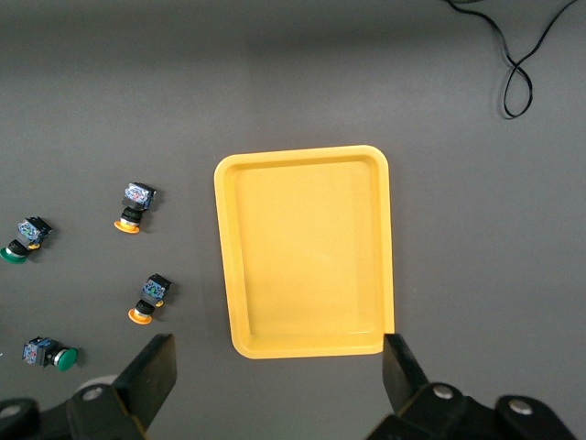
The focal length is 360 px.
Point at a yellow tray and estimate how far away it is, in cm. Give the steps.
Location: (306, 252)
Endpoints: (300, 149), (311, 356)
Apparent size = sqrt((311 - 300)^2 + (356 - 149)^2) = 207 px
Real size ≈ 33.3 cm
Depth = focal length * real size / apparent size = 360 * 33.3 / 207 = 57.9 cm
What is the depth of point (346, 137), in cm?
55.2
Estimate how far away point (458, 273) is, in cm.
57.4
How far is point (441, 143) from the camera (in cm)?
54.5
